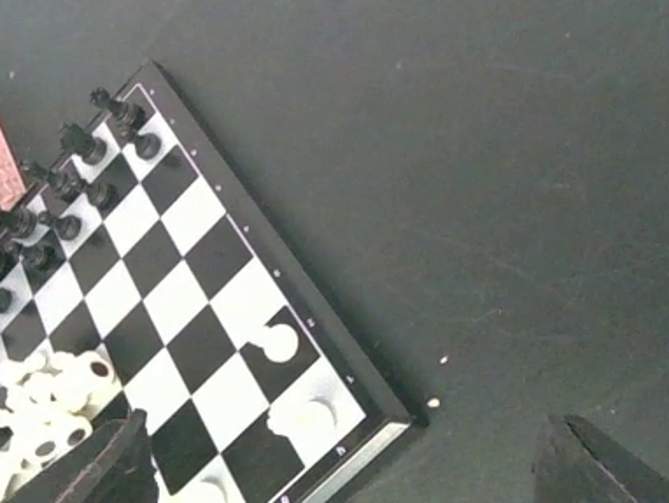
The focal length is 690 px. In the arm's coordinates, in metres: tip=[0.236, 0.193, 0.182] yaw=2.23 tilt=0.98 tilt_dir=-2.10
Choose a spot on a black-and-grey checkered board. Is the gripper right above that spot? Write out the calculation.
Black-and-grey checkered board: at (165, 284)
Spot straight below the gripper: (591, 497)
Offset right in the picture: about -0.188 m
Offset up in the picture: about 0.103 m
Picture right, in the arm's axes = (cos(yaw), sin(yaw)) = (cos(2.23), sin(2.23)) = (-0.612, 0.790)
Picture up, in the arm's axes = (-sin(yaw), cos(yaw)) = (-0.790, -0.612)
Move = offset right * picture right + offset up * picture up = -0.188 * (-0.612, 0.790) + 0.103 * (-0.790, -0.612) = (0.034, -0.212) m
New position = tip + move = (0.236, 0.193) + (0.034, -0.212) = (0.270, -0.019) m
Length of the move = sqrt(0.034^2 + (-0.212)^2) = 0.215 m
Lined up (within 0.02 m)? 0.215 >= 0.02, so no
